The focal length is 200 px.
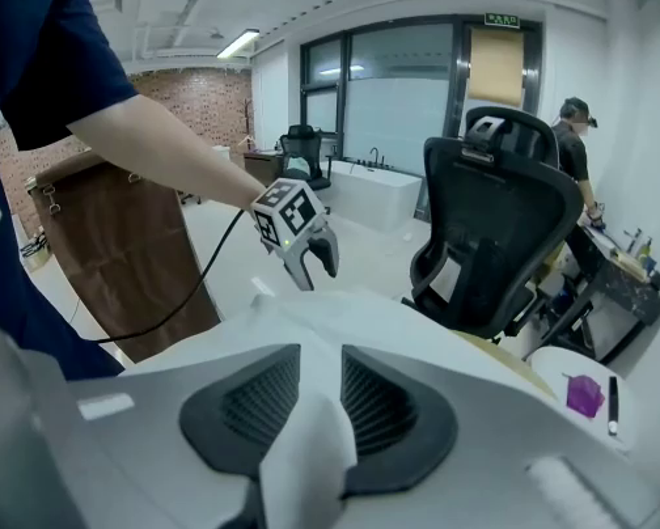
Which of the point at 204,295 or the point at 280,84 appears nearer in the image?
the point at 204,295

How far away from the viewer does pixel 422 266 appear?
84.2cm

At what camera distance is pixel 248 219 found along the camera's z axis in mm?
2332

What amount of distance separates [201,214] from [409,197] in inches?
110.86

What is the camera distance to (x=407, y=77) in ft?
5.801

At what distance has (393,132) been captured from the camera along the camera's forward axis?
7.432 ft

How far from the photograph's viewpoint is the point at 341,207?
94.60 inches

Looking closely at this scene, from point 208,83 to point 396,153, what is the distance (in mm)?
3783

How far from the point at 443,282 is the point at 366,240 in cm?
140.0

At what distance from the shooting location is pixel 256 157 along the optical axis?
2.354 metres

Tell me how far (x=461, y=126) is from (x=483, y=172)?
6.986 ft

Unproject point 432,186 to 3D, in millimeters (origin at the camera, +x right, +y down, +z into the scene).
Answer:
(377, -279, 643)

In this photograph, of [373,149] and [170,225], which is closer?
[170,225]

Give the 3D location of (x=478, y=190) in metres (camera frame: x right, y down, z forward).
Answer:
(0.436, -0.209, 0.477)

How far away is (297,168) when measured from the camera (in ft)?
6.586

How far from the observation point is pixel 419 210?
2530mm

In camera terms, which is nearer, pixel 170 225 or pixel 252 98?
pixel 170 225

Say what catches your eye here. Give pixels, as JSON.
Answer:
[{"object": "white cloth", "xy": [309, 458]}]
